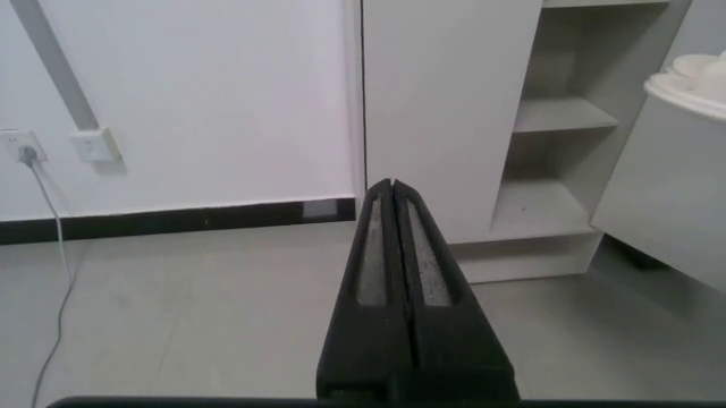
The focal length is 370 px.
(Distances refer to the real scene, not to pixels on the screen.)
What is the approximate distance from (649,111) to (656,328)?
1.587ft

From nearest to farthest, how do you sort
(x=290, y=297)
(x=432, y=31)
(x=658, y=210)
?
(x=432, y=31) < (x=658, y=210) < (x=290, y=297)

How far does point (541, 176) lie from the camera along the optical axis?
947 millimetres

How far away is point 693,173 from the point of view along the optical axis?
63.0 cm

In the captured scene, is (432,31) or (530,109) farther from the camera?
(530,109)

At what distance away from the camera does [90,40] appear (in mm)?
759

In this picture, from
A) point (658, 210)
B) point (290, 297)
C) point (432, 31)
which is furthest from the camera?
point (290, 297)

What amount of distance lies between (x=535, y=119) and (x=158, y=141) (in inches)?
33.71

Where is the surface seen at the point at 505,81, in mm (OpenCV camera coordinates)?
(240, -206, 598)

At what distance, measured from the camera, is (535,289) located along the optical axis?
88.2 centimetres

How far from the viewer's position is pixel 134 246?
0.989 metres

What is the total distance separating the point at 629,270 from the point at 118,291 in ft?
4.160

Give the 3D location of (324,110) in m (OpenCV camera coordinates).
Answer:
(-0.081, -0.230, 0.881)

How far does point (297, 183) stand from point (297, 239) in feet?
0.502

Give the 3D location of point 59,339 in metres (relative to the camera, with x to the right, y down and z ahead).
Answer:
(-0.653, 0.291, 0.798)

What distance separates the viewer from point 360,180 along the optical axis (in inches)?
27.05

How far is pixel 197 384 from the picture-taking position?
72.2cm

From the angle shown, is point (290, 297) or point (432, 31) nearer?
point (432, 31)

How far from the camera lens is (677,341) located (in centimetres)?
77.2

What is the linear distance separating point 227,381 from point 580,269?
0.859 metres

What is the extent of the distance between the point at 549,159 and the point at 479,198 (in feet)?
1.229

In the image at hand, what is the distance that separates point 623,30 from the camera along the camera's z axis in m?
0.698
